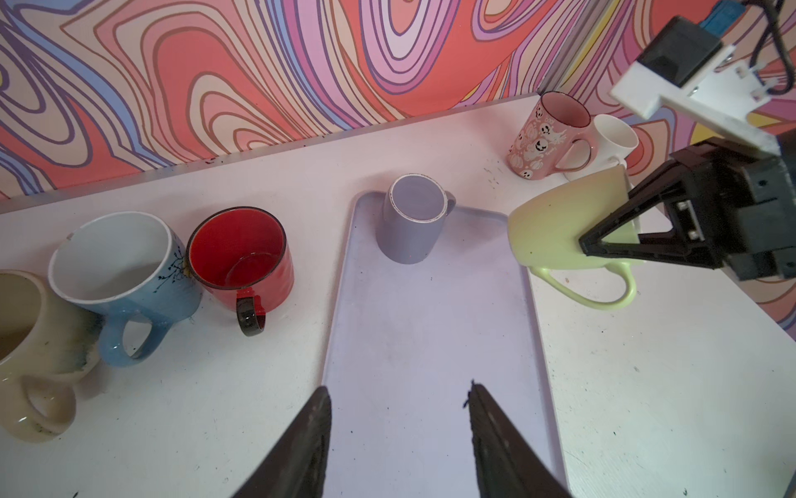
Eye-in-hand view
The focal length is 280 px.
Turning the photo 90 degrees so its right edge becomes the bottom, would the tilted yellow-green mug be below or above the gripper? -> below
Hand placement for shoving the tilted yellow-green mug toward the gripper: left or right side of it, from the camera's view? -> right
